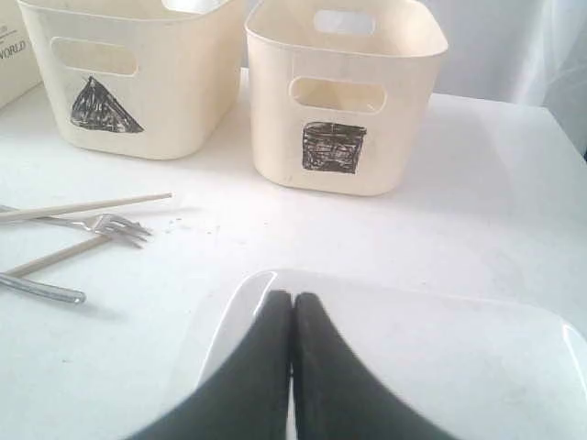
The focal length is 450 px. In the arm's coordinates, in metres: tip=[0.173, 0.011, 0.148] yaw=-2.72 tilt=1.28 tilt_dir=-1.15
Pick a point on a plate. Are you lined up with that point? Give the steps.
Plate: at (431, 348)
Where the gripper would land if lowered vertically: below the image
Offset right in the image ≈ 0.103 m
Offset up in the image ≈ 0.113 m
Image right, in the arm's axes = (cos(yaw), sin(yaw)) = (cos(-2.72), sin(-2.72)) = (-0.912, -0.409)
Image up, in the arm's axes = (-sin(yaw), cos(yaw)) = (0.409, -0.912)
Move = offset right × image right + offset up × image up = 0.103 × (-0.912, -0.409) + 0.113 × (0.409, -0.912) = (-0.048, -0.145) m
New position = tip + move = (0.173, 0.011) + (-0.048, -0.145) = (0.125, -0.134) m
Length of the move = √((-0.048)² + (-0.145)²) = 0.153 m
Lined up (within 0.02 m)? 0.153 ≥ 0.02, so no
